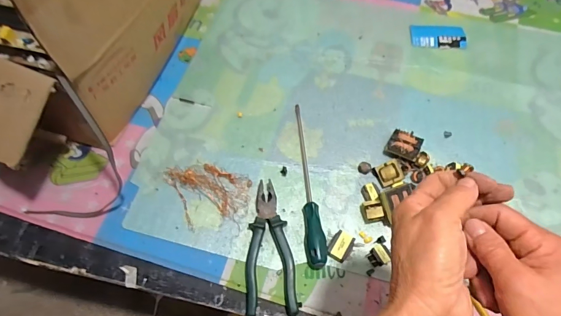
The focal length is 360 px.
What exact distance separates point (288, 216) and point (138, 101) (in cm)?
34.4

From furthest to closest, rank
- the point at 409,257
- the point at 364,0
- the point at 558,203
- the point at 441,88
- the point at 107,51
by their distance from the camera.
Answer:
the point at 364,0, the point at 441,88, the point at 558,203, the point at 107,51, the point at 409,257

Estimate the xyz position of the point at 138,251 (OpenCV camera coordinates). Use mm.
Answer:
(-214, 141, 538)

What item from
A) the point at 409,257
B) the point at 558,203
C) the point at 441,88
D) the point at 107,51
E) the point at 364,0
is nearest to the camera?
the point at 409,257

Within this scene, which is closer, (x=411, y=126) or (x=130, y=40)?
(x=130, y=40)

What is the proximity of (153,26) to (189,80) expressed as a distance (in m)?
0.128

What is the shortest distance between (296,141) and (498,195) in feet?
1.229

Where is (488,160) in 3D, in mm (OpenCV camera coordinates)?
(347, 5, 597)

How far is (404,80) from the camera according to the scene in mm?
686

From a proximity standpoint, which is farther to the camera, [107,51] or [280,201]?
[280,201]

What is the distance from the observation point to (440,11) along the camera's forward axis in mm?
763

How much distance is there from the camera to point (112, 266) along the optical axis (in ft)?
1.751

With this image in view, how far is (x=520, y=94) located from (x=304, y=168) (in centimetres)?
42.8

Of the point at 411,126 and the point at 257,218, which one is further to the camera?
the point at 411,126

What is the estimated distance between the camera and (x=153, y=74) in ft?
2.129

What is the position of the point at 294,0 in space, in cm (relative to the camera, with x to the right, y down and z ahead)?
(3.2, -34.3, 78.3)

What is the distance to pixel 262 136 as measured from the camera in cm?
63.1

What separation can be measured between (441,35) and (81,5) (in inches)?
25.26

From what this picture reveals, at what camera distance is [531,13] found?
766 millimetres

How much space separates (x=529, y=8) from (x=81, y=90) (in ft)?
2.904

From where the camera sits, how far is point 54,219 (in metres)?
0.560

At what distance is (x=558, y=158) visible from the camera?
60.7 centimetres

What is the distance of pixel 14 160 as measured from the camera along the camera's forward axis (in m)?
0.462
